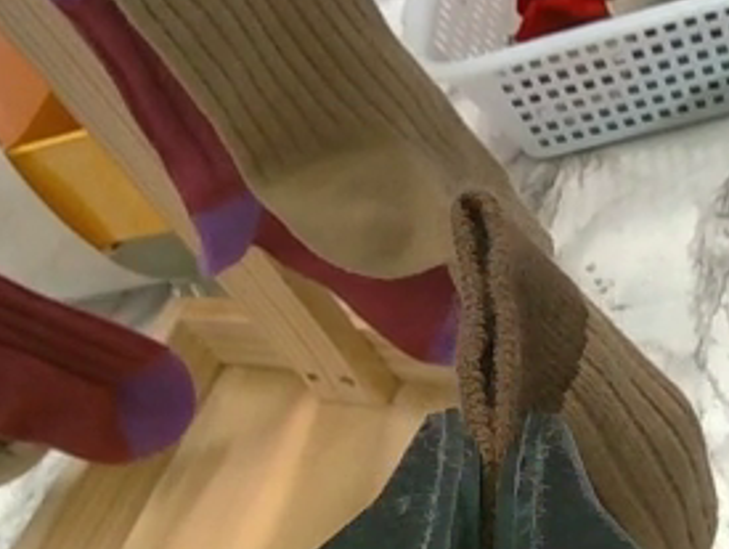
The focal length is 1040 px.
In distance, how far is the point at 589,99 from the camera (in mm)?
571

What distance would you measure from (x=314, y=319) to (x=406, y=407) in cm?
8.3

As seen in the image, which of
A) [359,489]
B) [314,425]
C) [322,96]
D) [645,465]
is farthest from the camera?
[314,425]

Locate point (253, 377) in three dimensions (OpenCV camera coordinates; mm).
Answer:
(-61, 59, 612)

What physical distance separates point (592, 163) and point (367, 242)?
15.08 inches

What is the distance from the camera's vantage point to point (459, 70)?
542 millimetres

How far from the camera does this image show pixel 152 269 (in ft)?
2.023

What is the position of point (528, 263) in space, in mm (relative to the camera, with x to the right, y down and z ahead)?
(24, -2, 152)

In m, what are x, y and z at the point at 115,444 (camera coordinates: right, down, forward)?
(-0.110, 0.077, 0.493)

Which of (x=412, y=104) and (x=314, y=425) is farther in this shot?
(x=314, y=425)

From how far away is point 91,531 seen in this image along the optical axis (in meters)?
0.551

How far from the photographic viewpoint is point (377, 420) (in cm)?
54.4

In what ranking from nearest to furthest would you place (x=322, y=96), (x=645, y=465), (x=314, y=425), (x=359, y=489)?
(x=645, y=465) → (x=322, y=96) → (x=359, y=489) → (x=314, y=425)

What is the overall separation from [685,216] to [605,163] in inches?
2.88

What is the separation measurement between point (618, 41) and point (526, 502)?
458 mm

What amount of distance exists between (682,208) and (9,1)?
34.0 centimetres

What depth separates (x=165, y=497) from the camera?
1.899 ft

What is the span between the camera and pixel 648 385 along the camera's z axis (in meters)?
0.173

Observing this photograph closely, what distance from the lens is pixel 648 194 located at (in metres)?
0.570

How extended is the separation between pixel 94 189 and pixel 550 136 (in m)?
0.250

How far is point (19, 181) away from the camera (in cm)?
56.1

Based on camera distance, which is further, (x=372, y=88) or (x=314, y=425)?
(x=314, y=425)
